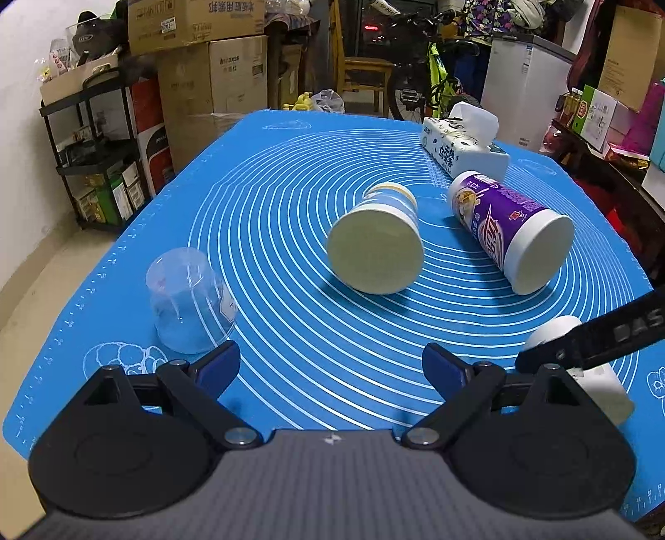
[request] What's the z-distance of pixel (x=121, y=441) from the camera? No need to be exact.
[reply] ~5 centimetres.
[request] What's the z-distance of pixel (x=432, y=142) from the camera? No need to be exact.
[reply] ~43 centimetres.
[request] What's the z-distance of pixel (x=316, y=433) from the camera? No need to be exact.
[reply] ~6 centimetres.
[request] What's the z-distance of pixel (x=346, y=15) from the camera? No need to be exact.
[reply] ~202 centimetres.
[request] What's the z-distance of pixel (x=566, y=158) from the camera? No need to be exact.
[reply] ~104 centimetres.
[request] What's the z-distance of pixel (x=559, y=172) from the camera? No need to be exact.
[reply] ~49 centimetres.
